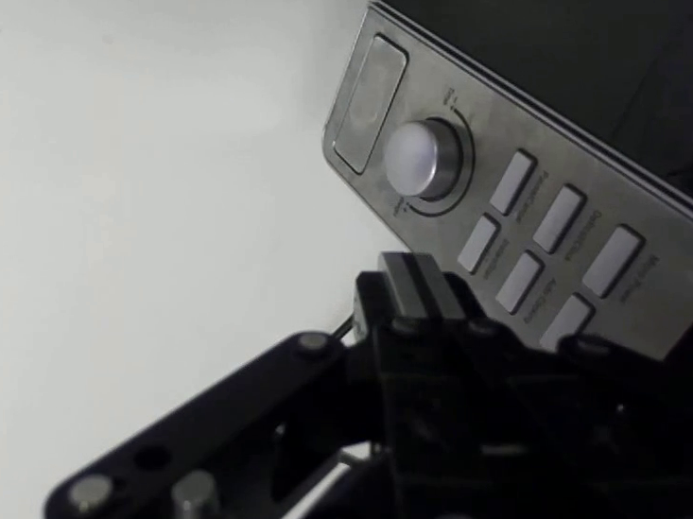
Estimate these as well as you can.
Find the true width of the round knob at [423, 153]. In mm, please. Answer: Approximately 31 millimeters.
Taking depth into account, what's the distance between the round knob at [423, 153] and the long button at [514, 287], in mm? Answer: Approximately 60 millimeters.
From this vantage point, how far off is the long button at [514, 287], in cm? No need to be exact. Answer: Approximately 23 centimeters.
